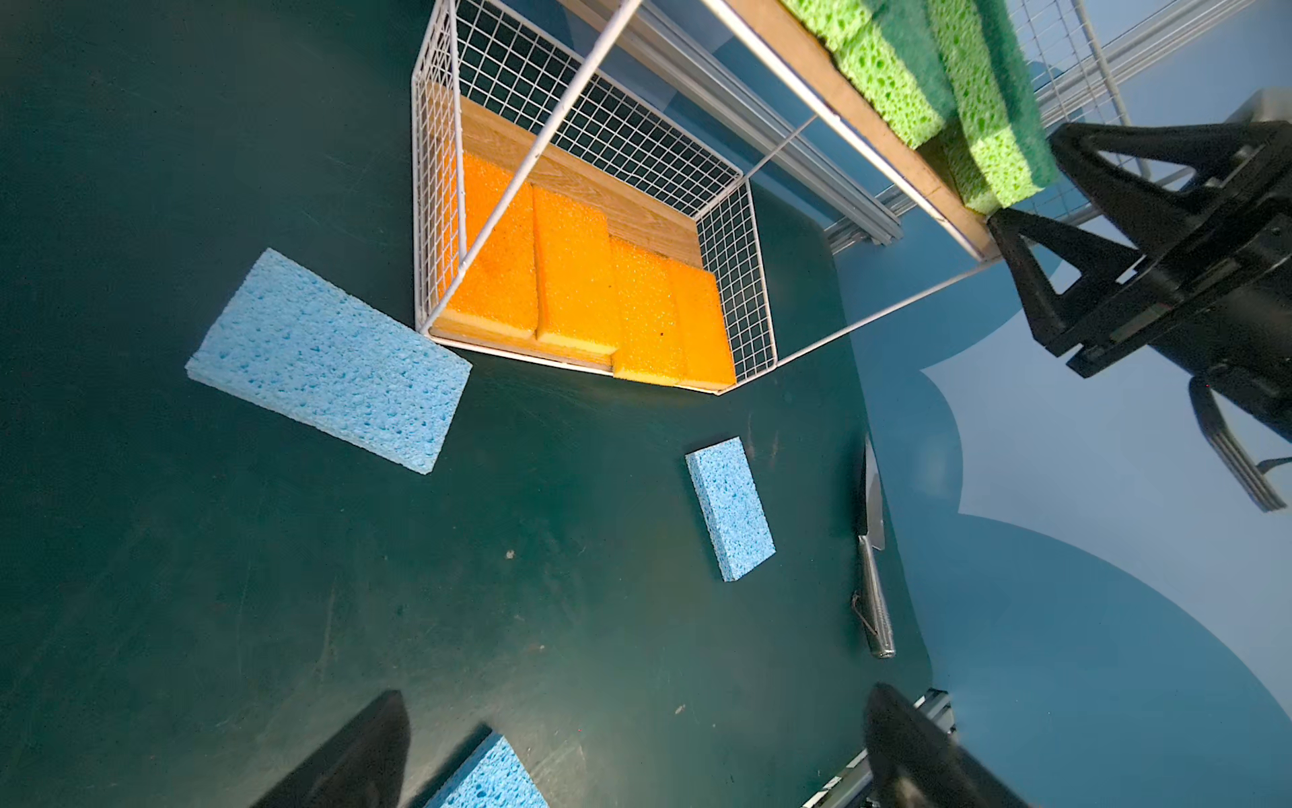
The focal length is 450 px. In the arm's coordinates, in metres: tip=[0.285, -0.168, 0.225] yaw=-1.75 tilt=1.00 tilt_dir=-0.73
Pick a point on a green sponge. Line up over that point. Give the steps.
Green sponge: pixel (976, 43)
Going straight down, the gripper lands at: (394, 633)
Gap right in the picture ≈ 0.123 m
Gap up in the picture ≈ 0.221 m
Picture right, in the arm's axes = (cos(yaw), sin(yaw)) = (cos(-1.75), sin(-1.75)) = (-0.178, -0.984)
Picture up, in the arm's axes = (-sin(yaw), cos(yaw)) = (0.984, -0.178)
Move = gap right * picture right + gap up * picture up = 0.123 * (-0.178, -0.984) + 0.221 * (0.984, -0.178) = (0.196, -0.160) m
Target = tip + move = (0.285, -0.168) + (0.196, -0.160) = (0.481, -0.328) m
Distance to move = sqrt(0.196^2 + (-0.160)^2) = 0.253 m
Lined up before moving (within 0.02 m)? 0.253 >= 0.02, so no
